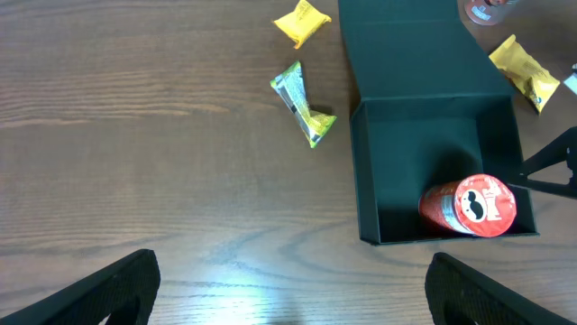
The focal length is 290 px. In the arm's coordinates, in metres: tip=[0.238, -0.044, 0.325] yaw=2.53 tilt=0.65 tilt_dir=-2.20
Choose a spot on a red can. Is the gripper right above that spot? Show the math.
Red can: at (470, 206)
Where the gripper would land: (286, 231)
Error right in the picture ≈ 0.199 m
Error up in the picture ≈ 0.032 m
Picture right, in the arm's axes = (cos(yaw), sin(yaw)) = (cos(2.53), sin(2.53)) = (-0.819, 0.574)
Picture up, in the arm's axes = (-sin(yaw), cos(yaw)) = (-0.574, -0.819)
Move = error right · picture right + error up · picture up = 0.199 · (-0.819, 0.574) + 0.032 · (-0.574, -0.819) = (-0.181, 0.088) m
Goal = tip + move = (0.238, -0.044) + (-0.181, 0.088) = (0.057, 0.044) m
Length of the move = √((-0.181)² + 0.088²) = 0.201 m
Lined up (within 0.02 m)? 0.201 ≥ 0.02, so no
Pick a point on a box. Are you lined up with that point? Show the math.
Box: at (435, 134)
Where the gripper would land: (286, 231)
Error right in the picture ≈ 0.228 m
Error up in the picture ≈ 0.147 m
Picture right, in the arm's axes = (cos(yaw), sin(yaw)) = (cos(2.53), sin(2.53)) = (-0.819, 0.574)
Picture up, in the arm's axes = (-sin(yaw), cos(yaw)) = (-0.574, -0.819)
Move = error right · picture right + error up · picture up = 0.228 · (-0.819, 0.574) + 0.147 · (-0.574, -0.819) = (-0.271, 0.010) m
Goal = tip + move = (0.238, -0.044) + (-0.271, 0.010) = (-0.033, -0.034) m
Length of the move = √((-0.271)² + 0.010²) = 0.271 m
Lined up (within 0.02 m)? 0.271 ≥ 0.02, so no
